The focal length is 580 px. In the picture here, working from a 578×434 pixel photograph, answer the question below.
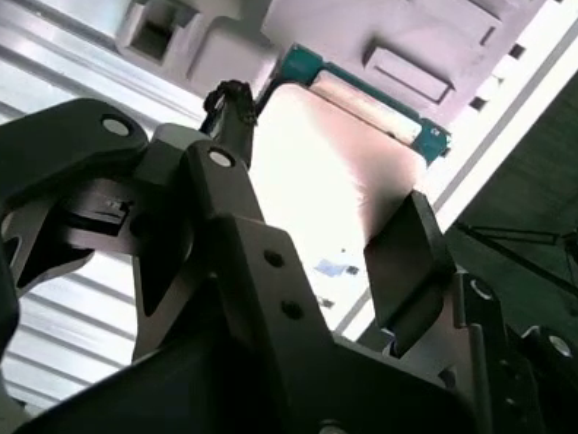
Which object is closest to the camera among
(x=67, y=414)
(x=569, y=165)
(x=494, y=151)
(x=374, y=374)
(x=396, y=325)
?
(x=67, y=414)

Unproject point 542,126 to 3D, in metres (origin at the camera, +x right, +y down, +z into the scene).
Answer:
(0.553, -0.198, 1.261)

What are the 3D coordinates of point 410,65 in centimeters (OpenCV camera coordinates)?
(7.4, -9.2, 35.1)

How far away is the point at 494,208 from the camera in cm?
138.0

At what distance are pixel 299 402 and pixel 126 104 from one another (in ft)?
1.174

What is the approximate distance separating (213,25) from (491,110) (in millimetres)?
232

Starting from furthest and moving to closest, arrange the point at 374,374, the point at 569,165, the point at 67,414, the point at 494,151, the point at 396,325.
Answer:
the point at 569,165
the point at 494,151
the point at 396,325
the point at 374,374
the point at 67,414

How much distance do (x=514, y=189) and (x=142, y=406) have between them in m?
1.393

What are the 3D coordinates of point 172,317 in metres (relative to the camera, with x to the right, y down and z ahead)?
(-0.020, 0.017, 0.098)

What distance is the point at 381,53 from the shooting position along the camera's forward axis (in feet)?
1.138

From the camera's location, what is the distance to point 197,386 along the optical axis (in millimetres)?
73

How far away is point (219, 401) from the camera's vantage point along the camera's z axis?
0.240 ft

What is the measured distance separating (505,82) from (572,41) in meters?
0.045

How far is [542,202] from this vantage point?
1365mm

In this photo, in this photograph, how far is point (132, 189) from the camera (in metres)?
0.104

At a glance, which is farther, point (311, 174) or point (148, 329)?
point (311, 174)

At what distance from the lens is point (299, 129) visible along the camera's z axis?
140mm

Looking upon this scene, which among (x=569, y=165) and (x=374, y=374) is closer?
(x=374, y=374)

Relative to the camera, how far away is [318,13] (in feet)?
1.144

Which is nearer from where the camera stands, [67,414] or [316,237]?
[67,414]

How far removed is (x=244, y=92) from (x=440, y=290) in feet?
0.222

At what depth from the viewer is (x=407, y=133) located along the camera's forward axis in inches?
5.80

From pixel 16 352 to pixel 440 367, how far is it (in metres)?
0.509
